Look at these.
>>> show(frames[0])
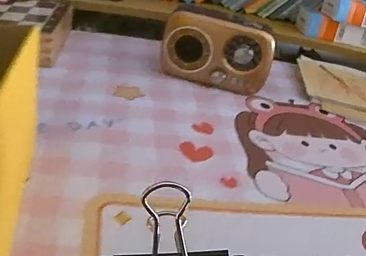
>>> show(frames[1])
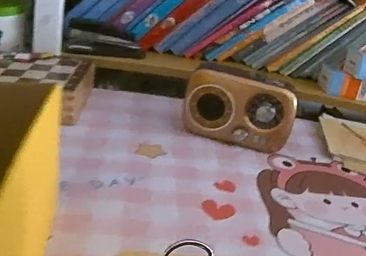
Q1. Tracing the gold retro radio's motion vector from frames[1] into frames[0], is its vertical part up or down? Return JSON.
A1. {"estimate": "up"}

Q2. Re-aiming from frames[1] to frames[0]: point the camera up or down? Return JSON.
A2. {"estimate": "down"}

